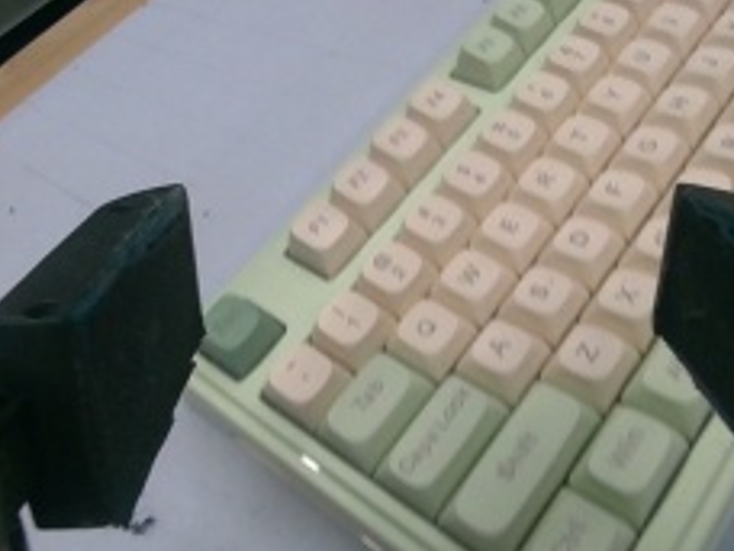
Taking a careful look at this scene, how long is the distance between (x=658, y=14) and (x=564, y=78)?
0.130ft

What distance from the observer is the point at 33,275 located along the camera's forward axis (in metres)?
0.083

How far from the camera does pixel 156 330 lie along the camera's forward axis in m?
0.093

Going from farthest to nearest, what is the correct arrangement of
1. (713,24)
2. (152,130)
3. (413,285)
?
(152,130)
(713,24)
(413,285)

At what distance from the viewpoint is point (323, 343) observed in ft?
0.601

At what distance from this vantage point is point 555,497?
150 mm

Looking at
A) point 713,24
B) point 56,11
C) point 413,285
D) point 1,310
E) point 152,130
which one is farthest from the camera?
point 56,11

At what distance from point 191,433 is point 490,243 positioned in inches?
4.32

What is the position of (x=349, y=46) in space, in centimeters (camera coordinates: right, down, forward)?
(-0.8, -10.5, 32.1)

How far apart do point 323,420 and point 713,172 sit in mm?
121

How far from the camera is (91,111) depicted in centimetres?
35.3

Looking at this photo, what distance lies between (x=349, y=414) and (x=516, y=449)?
0.134 feet

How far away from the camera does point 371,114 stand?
286 millimetres

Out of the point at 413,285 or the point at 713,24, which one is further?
the point at 713,24

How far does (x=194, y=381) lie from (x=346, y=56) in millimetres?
182

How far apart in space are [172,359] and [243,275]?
11.3 centimetres

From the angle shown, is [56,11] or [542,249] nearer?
[542,249]

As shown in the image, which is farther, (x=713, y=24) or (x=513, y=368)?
(x=713, y=24)

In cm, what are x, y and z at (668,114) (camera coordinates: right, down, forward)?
(8.7, -4.6, 19.8)

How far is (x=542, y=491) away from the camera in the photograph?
0.148 m

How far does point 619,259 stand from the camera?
18.0 centimetres

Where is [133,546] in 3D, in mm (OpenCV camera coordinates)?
(-67, 77, 202)

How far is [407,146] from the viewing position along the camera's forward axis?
21.2 cm
